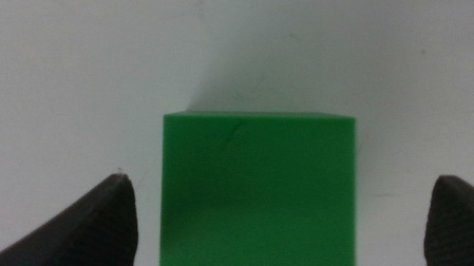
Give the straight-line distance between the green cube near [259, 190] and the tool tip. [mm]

about 11 millimetres

